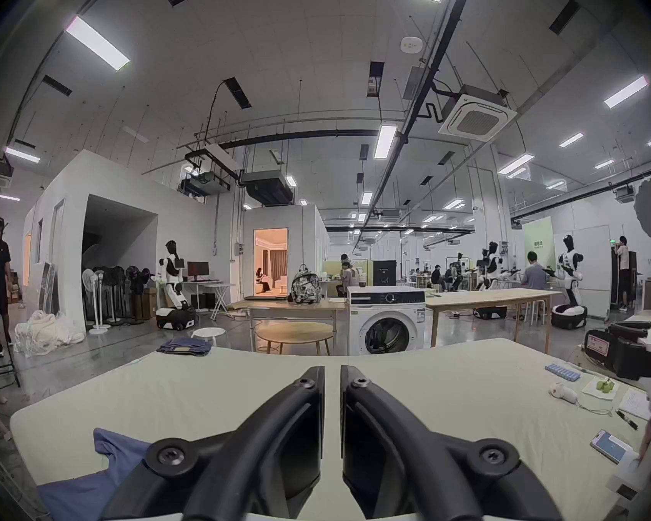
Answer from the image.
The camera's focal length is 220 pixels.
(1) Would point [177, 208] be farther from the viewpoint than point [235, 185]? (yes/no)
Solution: no
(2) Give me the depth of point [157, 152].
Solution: Estimated at 5.55m.
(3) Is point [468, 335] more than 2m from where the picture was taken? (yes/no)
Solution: yes
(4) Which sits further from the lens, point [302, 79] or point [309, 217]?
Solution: point [309, 217]
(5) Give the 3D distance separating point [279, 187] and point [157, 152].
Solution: My estimate is 4.90m.
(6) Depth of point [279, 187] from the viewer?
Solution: It's 5.67m away.
